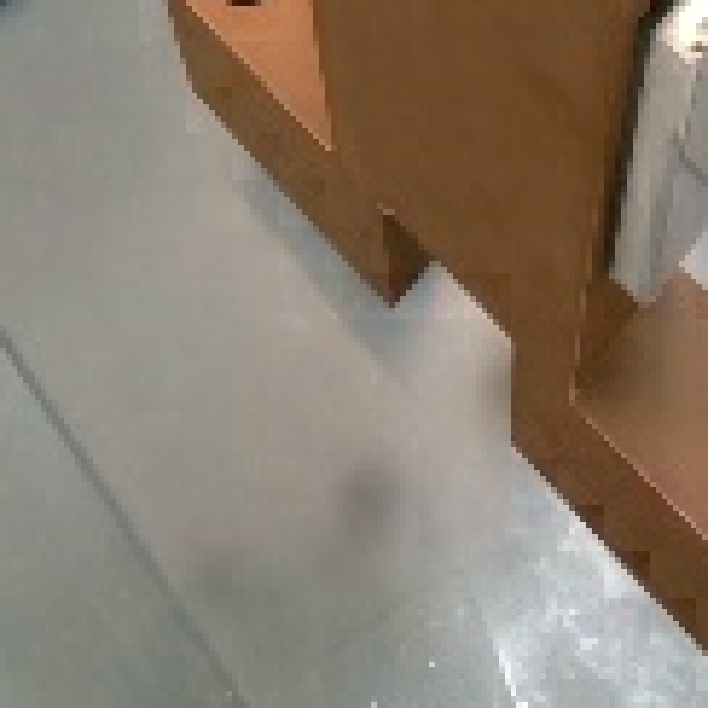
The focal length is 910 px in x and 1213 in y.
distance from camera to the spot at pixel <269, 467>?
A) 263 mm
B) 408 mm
B)
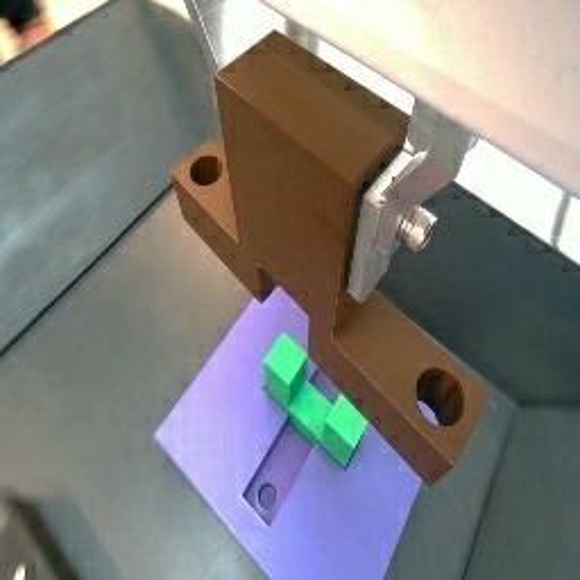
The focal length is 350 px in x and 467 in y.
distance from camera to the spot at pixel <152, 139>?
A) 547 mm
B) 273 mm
A)
